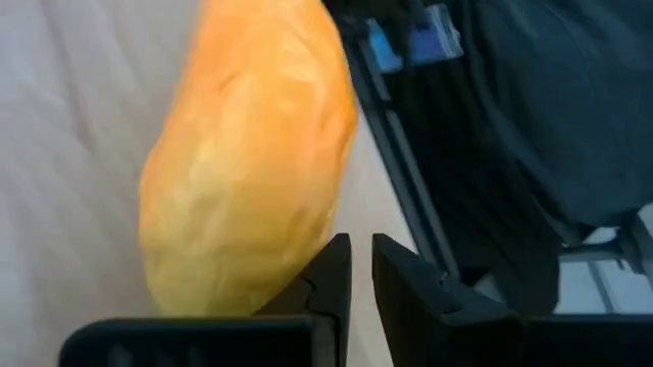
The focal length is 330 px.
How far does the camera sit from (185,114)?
0.086 metres

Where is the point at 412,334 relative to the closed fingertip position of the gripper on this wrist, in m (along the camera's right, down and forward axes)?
(0.008, 0.013, -0.039)

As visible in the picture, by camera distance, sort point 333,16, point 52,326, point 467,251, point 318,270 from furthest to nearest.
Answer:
point 467,251 → point 333,16 → point 52,326 → point 318,270

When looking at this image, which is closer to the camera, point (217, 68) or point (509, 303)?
point (217, 68)

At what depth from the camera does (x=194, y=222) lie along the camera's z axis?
0.257 ft

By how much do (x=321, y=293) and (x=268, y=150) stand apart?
38mm

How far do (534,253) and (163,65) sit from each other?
48.4cm

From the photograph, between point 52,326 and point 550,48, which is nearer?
point 52,326

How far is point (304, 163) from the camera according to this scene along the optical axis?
0.090 m

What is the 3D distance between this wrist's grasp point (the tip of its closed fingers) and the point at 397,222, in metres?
0.057

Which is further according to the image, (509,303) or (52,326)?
(509,303)

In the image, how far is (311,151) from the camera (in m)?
0.091

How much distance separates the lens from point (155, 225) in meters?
0.080

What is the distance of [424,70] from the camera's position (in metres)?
0.422

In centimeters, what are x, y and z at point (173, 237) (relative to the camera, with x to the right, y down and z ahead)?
(-3.7, 1.2, 7.8)

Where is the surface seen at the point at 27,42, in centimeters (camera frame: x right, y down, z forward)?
(-10.3, -4.9, 11.2)

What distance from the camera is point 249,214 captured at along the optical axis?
0.081 m

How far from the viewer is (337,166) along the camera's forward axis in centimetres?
9.9

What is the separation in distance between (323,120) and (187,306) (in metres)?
0.060

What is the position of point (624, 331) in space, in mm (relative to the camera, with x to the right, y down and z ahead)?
(32, 16, 35)

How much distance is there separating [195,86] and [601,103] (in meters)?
0.494

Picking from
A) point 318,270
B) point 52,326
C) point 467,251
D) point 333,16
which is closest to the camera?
point 318,270

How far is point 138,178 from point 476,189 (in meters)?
0.409

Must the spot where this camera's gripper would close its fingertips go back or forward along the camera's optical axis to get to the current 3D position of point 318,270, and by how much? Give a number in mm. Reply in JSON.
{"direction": "back", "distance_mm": 32}

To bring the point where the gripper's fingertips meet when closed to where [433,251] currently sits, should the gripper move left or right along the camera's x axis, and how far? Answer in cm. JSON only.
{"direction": "right", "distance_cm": 4.3}

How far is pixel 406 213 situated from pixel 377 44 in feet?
0.290

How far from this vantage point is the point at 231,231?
3.15 inches
